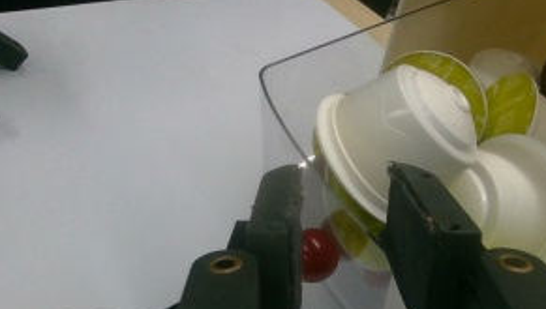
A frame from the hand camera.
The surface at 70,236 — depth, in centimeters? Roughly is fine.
approx. 26 cm
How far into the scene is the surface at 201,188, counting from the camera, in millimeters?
approx. 299 mm
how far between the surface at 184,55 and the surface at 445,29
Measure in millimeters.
approx. 281 mm
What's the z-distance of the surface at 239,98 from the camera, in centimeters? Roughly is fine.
approx. 38 cm
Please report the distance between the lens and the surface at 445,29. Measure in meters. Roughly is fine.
approx. 0.19 m
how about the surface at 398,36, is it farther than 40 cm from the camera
no
